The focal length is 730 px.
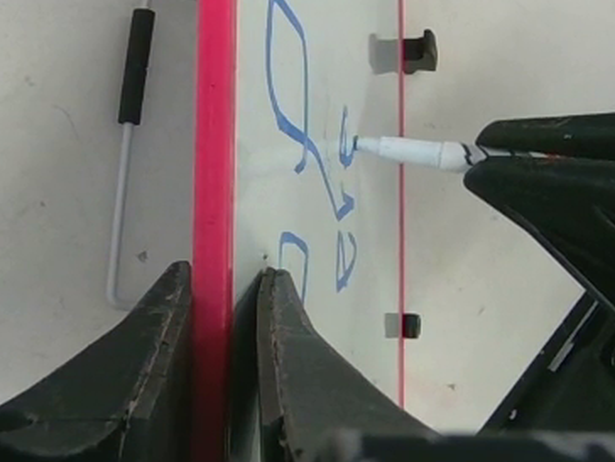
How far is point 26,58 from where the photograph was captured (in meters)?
0.303

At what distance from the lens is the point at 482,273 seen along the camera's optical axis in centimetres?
46.2

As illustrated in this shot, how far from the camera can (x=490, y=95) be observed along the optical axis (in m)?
0.468

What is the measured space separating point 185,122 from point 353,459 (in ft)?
1.065

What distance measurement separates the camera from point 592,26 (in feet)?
1.726

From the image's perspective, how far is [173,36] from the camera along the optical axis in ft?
1.124

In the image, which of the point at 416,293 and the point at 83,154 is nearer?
the point at 83,154

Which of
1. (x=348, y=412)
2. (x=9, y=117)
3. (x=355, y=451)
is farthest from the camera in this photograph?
(x=9, y=117)

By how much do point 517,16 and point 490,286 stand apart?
177 millimetres

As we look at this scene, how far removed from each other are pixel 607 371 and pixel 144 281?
1.149 feet

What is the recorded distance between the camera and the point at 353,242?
253 millimetres

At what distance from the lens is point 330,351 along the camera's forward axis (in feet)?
0.327

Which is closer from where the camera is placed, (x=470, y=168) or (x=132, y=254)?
(x=470, y=168)

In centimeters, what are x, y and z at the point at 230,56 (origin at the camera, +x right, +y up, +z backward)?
(-1.4, 3.0, -12.6)

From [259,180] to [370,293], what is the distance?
0.536 feet

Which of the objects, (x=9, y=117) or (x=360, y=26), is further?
(x=9, y=117)

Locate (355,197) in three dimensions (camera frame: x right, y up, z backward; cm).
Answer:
(1.6, 1.2, -25.4)

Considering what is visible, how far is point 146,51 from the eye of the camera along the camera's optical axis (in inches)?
13.00

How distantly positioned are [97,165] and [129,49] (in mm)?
55

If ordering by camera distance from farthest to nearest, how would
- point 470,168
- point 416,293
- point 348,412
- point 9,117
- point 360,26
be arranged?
point 416,293 → point 9,117 → point 360,26 → point 470,168 → point 348,412

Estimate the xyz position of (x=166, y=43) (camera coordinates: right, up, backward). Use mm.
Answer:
(-67, 89, -340)

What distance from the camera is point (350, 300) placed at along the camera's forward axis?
251mm

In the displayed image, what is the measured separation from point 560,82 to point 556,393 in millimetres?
208
